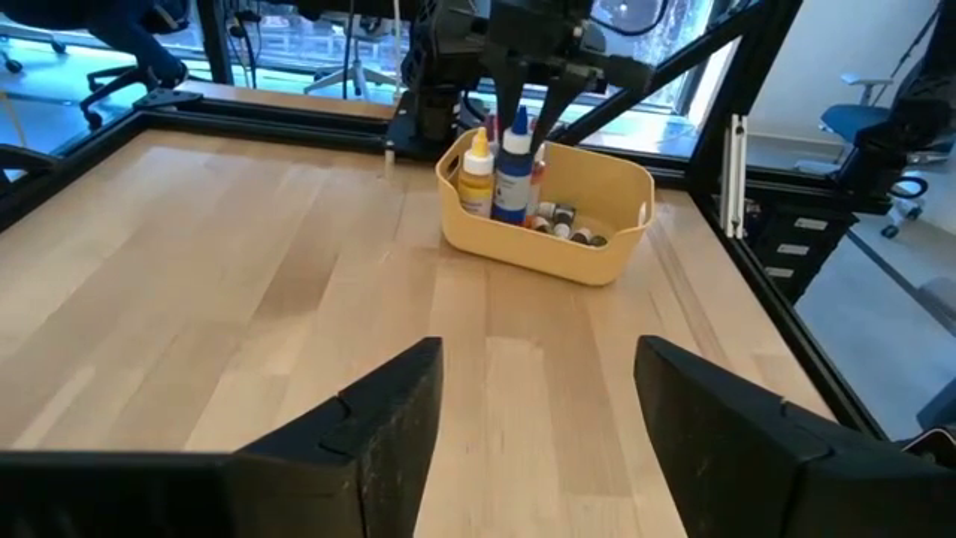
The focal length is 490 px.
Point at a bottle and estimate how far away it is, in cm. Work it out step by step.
Location: (475, 177)
Opposite edges: (475, 133), (475, 214)
Apparent size = 214 − 133 = 81 px
Actual size ≈ 7.4 cm
Distance = focal length × actual size / apparent size = 490 × 7.4 / 81 = 44.8 cm
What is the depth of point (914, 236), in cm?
250.6
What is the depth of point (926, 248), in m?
2.416
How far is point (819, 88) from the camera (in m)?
2.881
